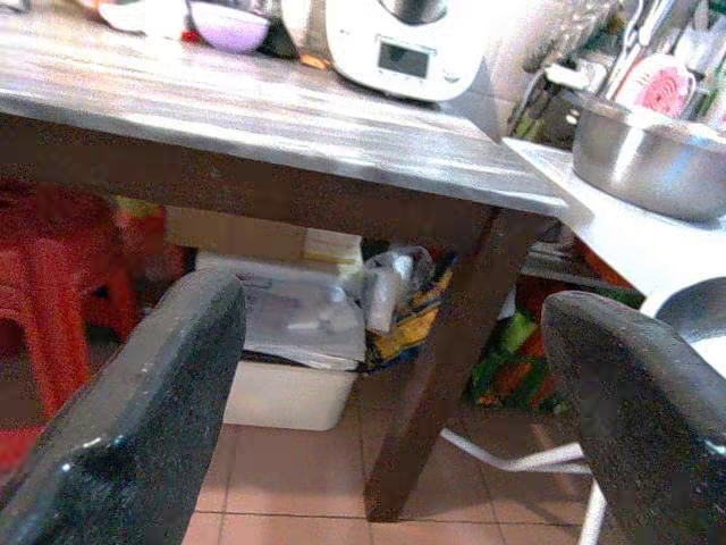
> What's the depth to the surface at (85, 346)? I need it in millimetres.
724 millimetres.
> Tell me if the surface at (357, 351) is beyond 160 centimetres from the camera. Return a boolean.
false
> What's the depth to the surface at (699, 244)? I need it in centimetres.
Roughly 50.1 centimetres.
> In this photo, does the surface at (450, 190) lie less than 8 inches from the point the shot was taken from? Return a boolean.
false
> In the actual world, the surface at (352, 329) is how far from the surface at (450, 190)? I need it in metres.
Close to 0.520 metres.
